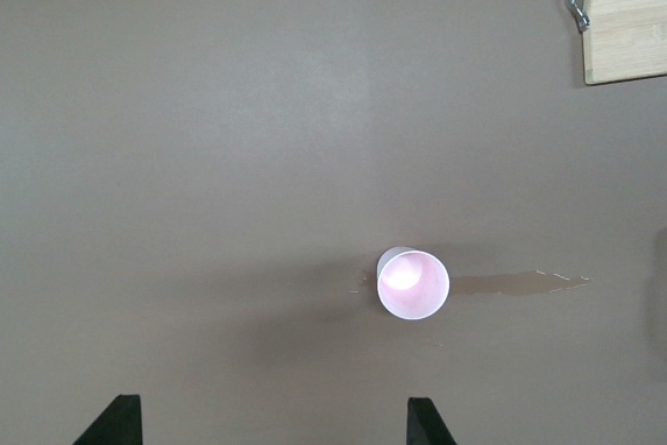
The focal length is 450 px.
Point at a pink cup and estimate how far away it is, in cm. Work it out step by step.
Pixel: (411, 277)
Endpoints: (377, 283), (448, 283)
Size in pixels = 448 - 377 = 71 px
Physical size ≈ 8.1 cm
Distance from the camera = focal length × physical size / size in pixels = 450 × 8.1 / 71 = 51.3 cm
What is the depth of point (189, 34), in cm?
52.3
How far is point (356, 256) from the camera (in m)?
0.563
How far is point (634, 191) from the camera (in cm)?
54.5
